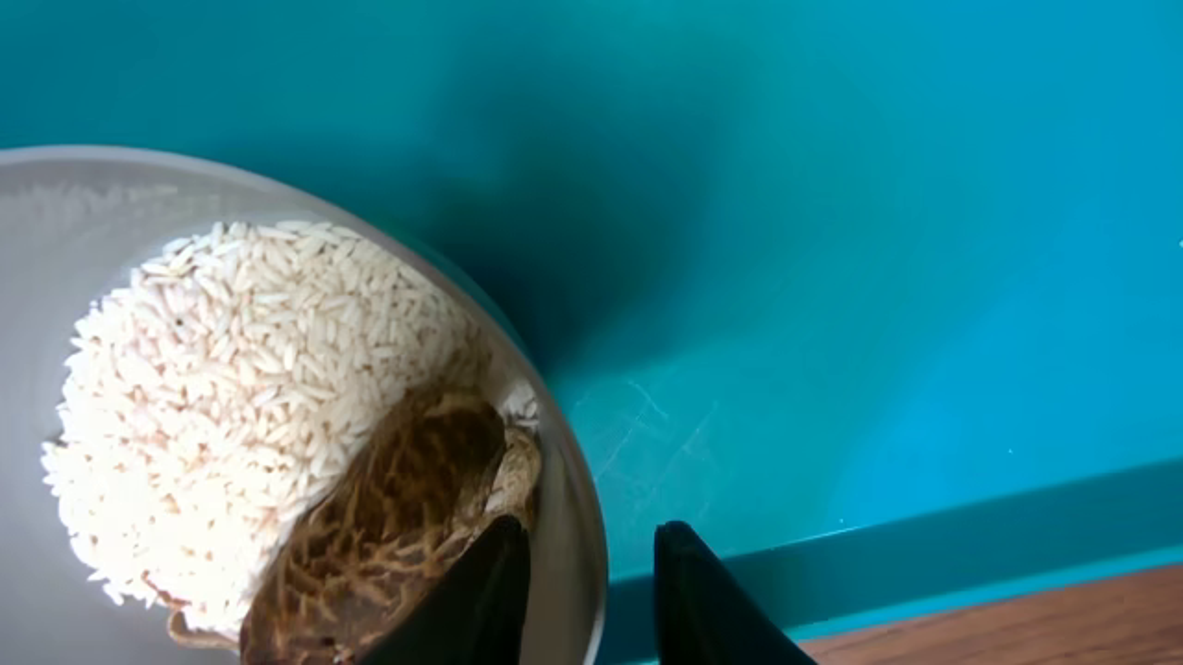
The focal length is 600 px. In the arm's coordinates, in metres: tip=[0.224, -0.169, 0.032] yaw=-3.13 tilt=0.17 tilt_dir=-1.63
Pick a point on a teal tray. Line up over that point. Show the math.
Teal tray: pixel (806, 211)
Where the gripper would land: (587, 445)
Offset right in the picture ≈ 0.043 m
Offset up in the picture ≈ 0.050 m
Picture right, in the arm's axes = (cos(yaw), sin(yaw)) = (cos(-3.13), sin(-3.13)) = (-1.000, -0.012)
Picture up, in the arm's axes = (-sin(yaw), cos(yaw)) = (0.012, -1.000)
Move = offset right · picture right + offset up · picture up = 0.043 · (-1.000, -0.012) + 0.050 · (0.012, -1.000) = (-0.042, -0.051) m
New position = tip + move = (0.224, -0.169) + (-0.042, -0.051) = (0.182, -0.220) m
Length of the move = √((-0.042)² + (-0.051)²) = 0.066 m
Lined up to begin with (within 0.02 m)? 0.066 ≥ 0.02, so no
